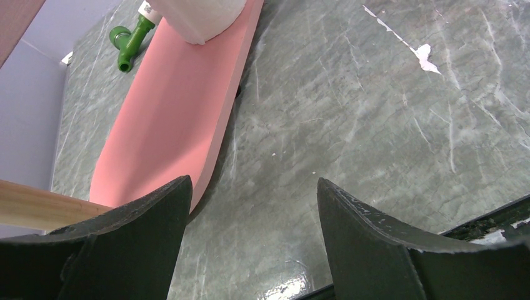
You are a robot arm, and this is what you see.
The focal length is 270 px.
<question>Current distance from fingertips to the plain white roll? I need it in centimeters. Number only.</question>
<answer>23.6</answer>
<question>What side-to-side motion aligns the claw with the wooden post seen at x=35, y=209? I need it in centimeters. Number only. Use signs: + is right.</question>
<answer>-16.4</answer>
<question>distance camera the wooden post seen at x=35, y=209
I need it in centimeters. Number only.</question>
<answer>19.8</answer>
